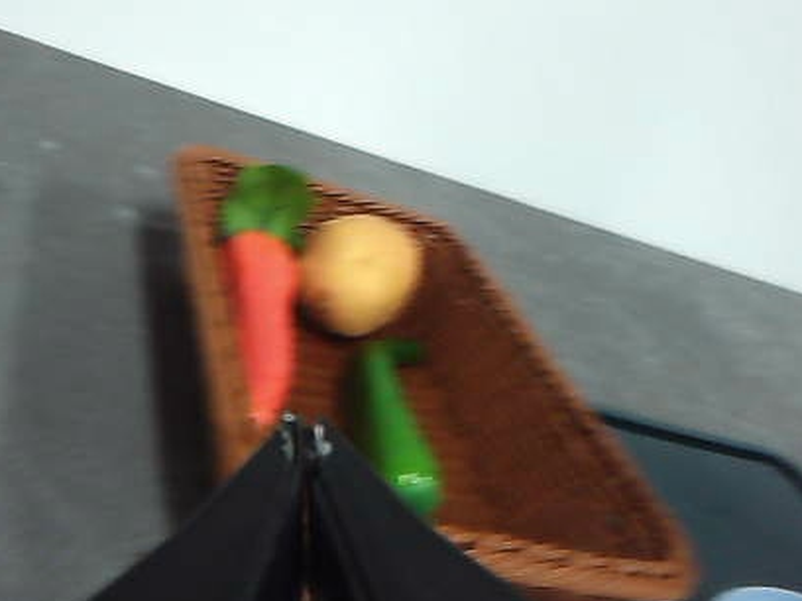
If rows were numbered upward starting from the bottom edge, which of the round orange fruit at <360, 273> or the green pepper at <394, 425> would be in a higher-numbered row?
The round orange fruit.
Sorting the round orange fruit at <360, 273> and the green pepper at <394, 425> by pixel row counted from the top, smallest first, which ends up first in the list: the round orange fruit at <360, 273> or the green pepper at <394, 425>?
The round orange fruit.
